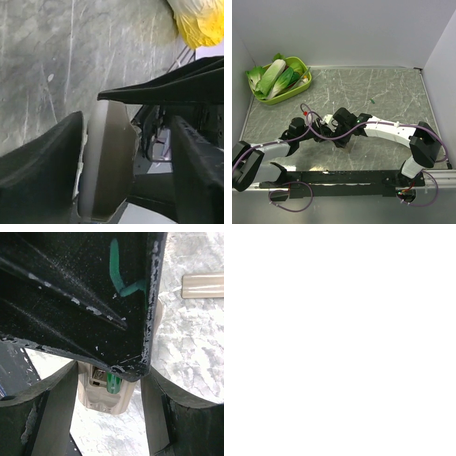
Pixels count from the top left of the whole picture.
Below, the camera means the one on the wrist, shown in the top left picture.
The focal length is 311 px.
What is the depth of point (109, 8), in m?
0.332
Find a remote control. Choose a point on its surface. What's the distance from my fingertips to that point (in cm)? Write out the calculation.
Where the fingertips would meet: pixel (126, 121), depth ≈ 14.9 cm
Remote control: pixel (108, 161), depth ≈ 12.5 cm
Forward = object depth - fingertip depth = 12.5 - 14.9 = -2.4 cm
Right of the fingertips ≈ -0.6 cm
Down from the fingertips ≈ 1.3 cm
Straight-line distance = √(forward² + right² + down²) = √((-2.4)² + (-0.6)² + 1.3²) = 2.8 cm
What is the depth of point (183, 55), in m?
0.686
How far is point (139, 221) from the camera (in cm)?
52.0
